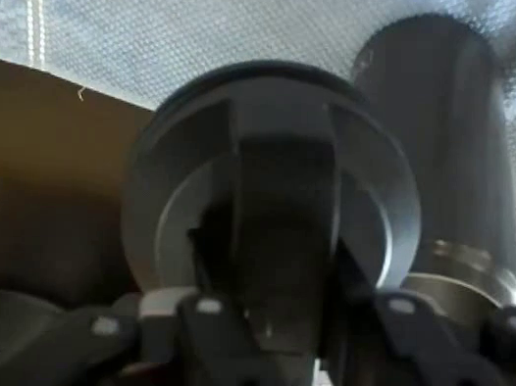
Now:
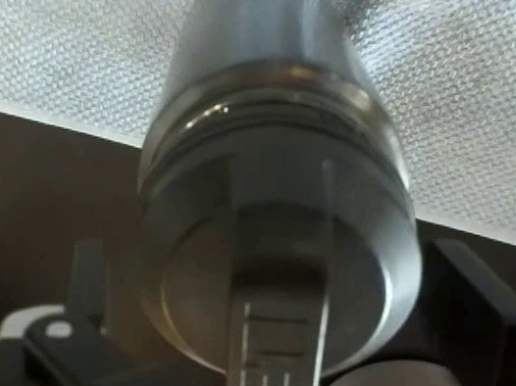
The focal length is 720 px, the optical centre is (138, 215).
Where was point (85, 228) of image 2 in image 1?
hidden
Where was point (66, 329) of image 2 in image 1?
on the gripper
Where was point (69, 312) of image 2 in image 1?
on the gripper
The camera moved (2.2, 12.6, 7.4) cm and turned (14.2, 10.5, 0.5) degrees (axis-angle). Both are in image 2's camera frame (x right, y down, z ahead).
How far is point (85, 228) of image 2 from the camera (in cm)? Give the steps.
Match in image 1: hidden, so can't triangulate
Estimated depth ≈ 47.5 cm
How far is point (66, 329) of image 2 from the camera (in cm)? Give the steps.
Match in image 1: it moves with the camera, so can't triangulate
Estimated depth ≈ 12.1 cm
